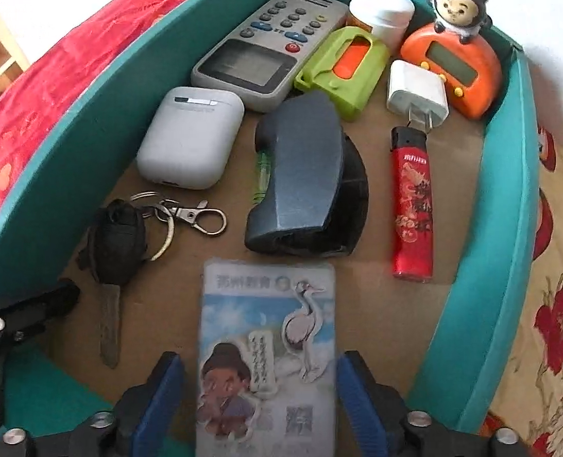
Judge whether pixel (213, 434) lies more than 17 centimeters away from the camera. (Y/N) N
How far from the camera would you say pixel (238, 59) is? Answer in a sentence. Judging by eye, pixel (238, 59) is 16.0 centimeters from the camera.
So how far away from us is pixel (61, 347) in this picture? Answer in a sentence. Pixel (61, 347) is at a depth of 10.9 centimeters.
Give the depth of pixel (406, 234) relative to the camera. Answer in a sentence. Pixel (406, 234) lies at roughly 13.5 centimeters from the camera.
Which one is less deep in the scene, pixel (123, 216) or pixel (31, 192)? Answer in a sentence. Between pixel (123, 216) and pixel (31, 192), the one that comes first in depth is pixel (31, 192).
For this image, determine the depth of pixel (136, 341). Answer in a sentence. The camera depth at pixel (136, 341) is 11.4 centimeters.
